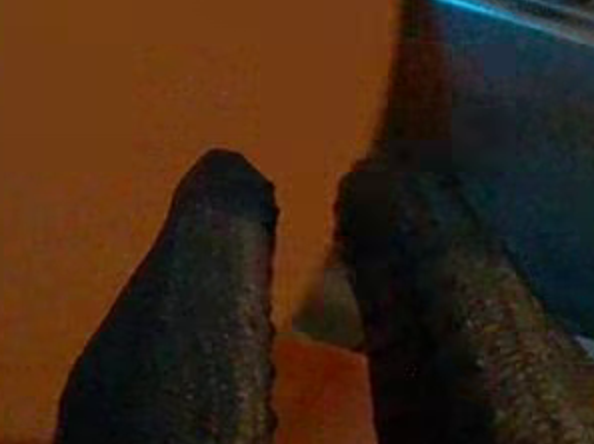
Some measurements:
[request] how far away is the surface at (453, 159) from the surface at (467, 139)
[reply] 1.2 cm
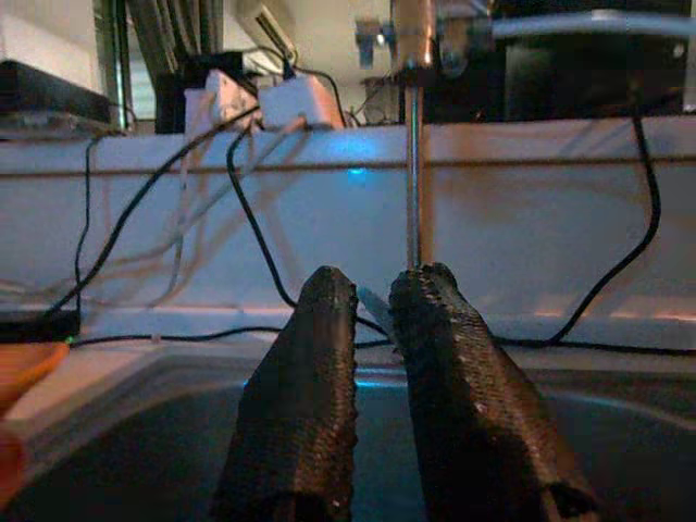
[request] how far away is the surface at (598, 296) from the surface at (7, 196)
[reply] 68.4 cm
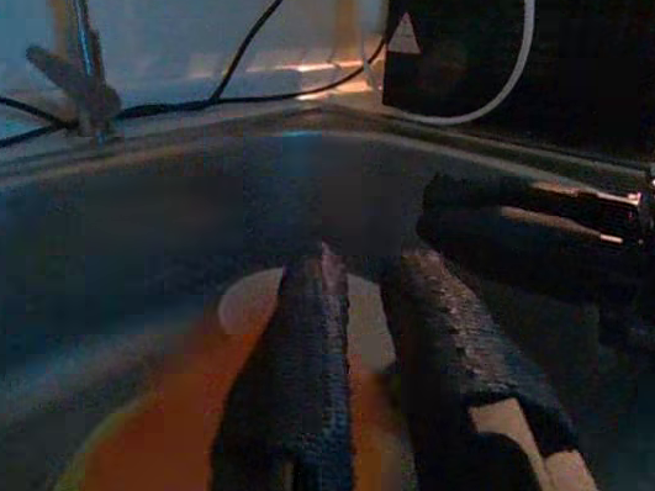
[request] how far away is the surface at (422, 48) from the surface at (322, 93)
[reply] 14.5 cm
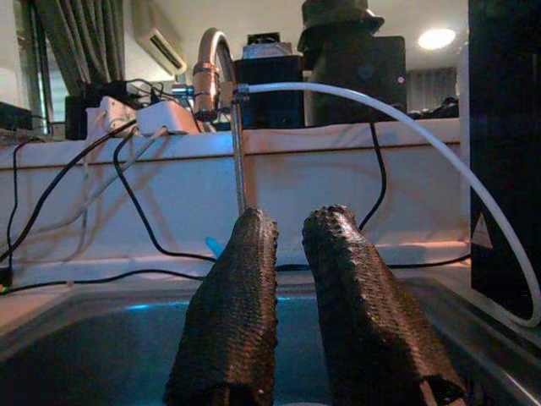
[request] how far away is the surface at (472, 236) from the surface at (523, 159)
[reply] 12.7 cm
